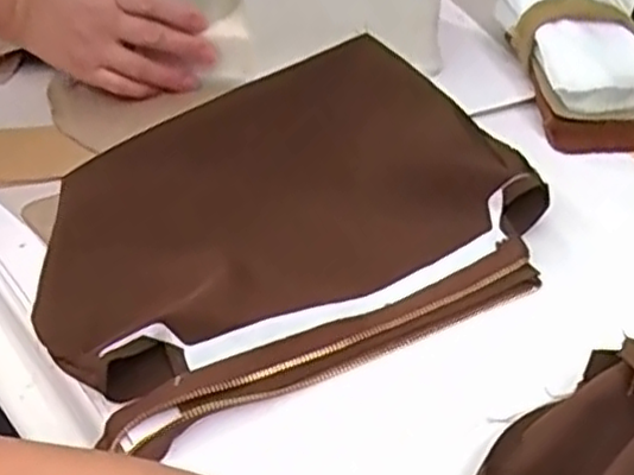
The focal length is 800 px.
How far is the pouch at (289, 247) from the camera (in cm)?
49.4
